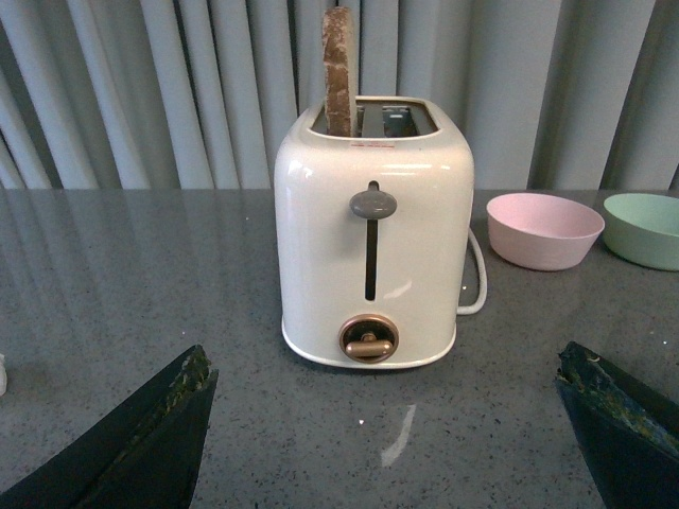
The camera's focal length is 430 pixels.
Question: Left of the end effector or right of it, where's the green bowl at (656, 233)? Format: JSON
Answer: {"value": "right"}

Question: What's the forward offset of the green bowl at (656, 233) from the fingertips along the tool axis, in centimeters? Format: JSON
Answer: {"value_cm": 29}

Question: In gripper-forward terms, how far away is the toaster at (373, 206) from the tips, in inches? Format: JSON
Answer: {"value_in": 4}

